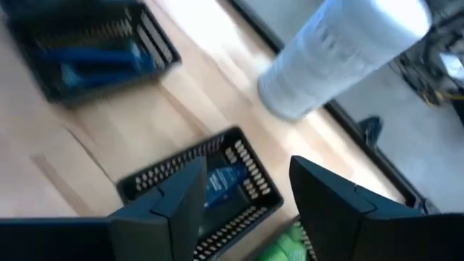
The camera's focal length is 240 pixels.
The larger white cylindrical container at 340,51 sideways from the fingers: how far? (Unit: millimetres) Reply in plain English. Estimate: 113 mm right.
From the end effector's own viewpoint, up or down to point at the larger white cylindrical container at 340,51? Reply in plain English. Up, as the camera sees it.
In the approach direction, what's the distance between the fingertips and the larger white cylindrical container at 340,51? (Unit: millimetres) Reply in plain English. 187 mm ahead.
